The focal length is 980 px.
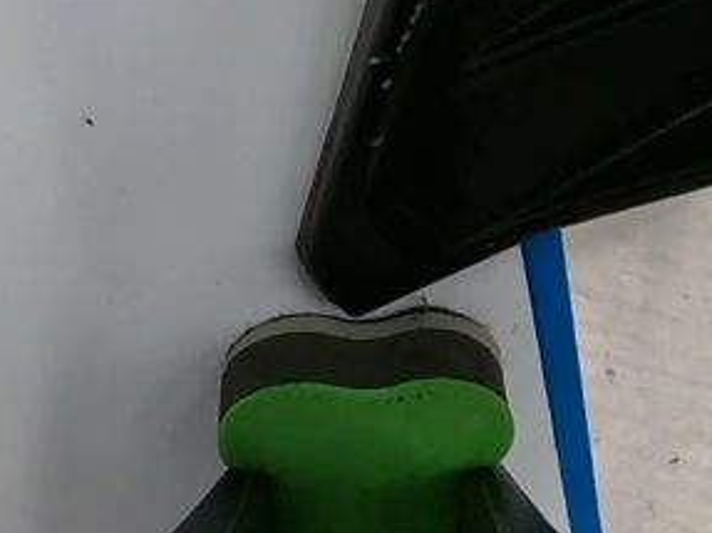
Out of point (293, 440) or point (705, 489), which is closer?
point (293, 440)

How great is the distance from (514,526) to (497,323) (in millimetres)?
45

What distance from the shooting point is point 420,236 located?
0.12 m

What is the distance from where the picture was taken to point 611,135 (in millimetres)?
105

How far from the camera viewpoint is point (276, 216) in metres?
0.15

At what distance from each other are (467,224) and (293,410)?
3.4cm

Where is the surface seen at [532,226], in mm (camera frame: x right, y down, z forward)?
(21, -4, 114)

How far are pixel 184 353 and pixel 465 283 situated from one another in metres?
0.09

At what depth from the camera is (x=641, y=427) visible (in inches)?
8.27

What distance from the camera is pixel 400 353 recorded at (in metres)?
0.13

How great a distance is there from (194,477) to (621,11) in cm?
15.4

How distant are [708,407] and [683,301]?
0.079 ft

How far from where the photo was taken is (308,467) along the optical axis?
13.0 cm

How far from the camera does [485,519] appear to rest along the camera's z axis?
11.4 cm

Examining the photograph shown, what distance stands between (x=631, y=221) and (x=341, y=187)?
0.374ft

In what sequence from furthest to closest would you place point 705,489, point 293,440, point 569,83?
point 705,489 > point 293,440 > point 569,83

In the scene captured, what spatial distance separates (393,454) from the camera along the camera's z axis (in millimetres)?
130

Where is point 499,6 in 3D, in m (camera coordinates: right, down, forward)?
(0.014, -0.025, 0.098)

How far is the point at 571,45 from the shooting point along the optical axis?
0.10m

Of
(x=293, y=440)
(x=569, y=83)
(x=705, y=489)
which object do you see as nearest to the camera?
(x=569, y=83)

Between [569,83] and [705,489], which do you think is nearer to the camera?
[569,83]

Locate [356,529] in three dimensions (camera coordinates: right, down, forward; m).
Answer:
(0.000, 0.037, 0.135)
